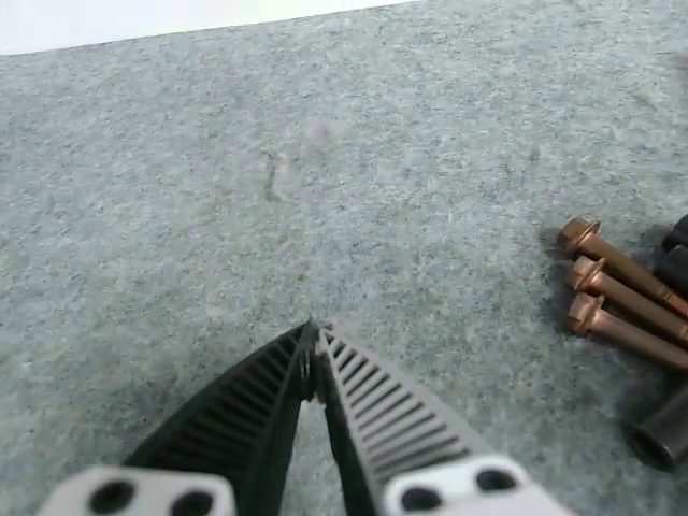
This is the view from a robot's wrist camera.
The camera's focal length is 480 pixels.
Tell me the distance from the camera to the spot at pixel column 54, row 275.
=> 9.2 inches
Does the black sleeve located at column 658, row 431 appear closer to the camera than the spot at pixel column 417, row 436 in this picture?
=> no
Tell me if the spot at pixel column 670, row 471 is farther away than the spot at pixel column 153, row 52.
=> no
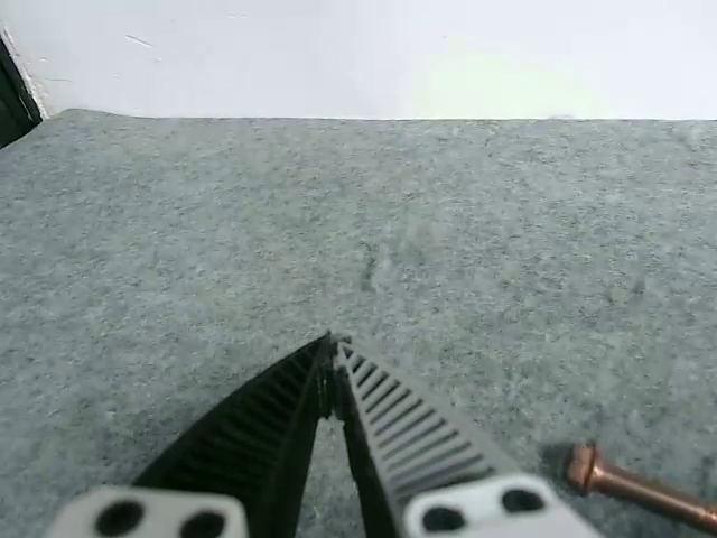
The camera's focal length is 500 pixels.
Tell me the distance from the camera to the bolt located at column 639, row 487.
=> 6.8 inches
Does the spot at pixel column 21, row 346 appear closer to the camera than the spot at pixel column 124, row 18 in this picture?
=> yes
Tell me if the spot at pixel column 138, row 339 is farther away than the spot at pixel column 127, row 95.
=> no
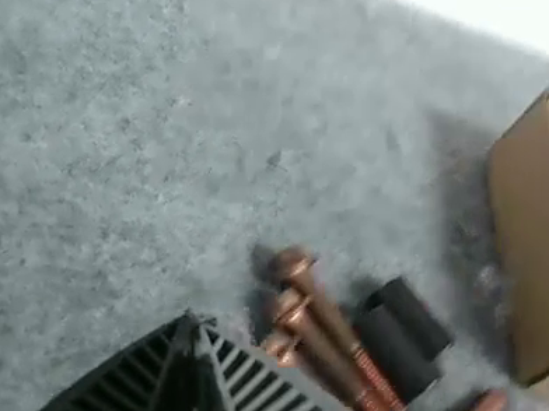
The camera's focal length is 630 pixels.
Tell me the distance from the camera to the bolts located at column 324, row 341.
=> 8.3 inches
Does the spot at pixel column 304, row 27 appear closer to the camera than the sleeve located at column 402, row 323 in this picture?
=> no
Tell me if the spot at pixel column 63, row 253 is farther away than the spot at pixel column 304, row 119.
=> no
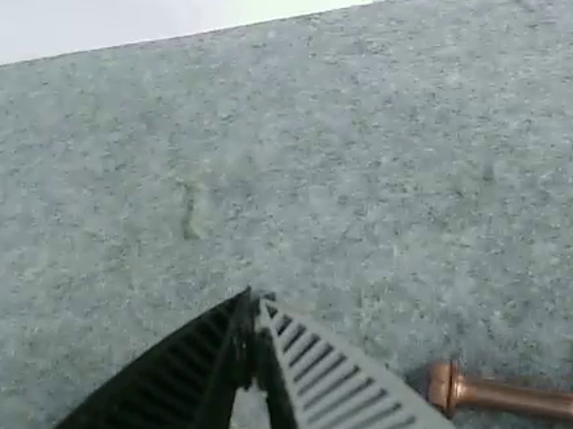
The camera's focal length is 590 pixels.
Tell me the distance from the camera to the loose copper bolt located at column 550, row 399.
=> 7.0 inches
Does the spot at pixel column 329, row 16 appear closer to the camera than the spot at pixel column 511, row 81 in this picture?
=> no
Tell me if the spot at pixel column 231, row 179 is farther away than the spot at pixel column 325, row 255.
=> yes
